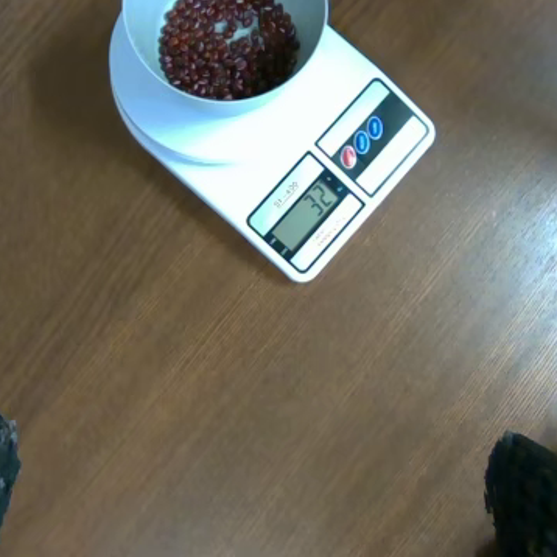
**Question:** How far must I push the gripper forward so the fingertips line up with the scale near column 353, row 153? In millimetres, please. Leave out the unit.
**Answer:** 289

**Question:** pointing line of jaws within 30 millimeters of the scale near column 353, row 153
Yes or no?
**Answer:** no

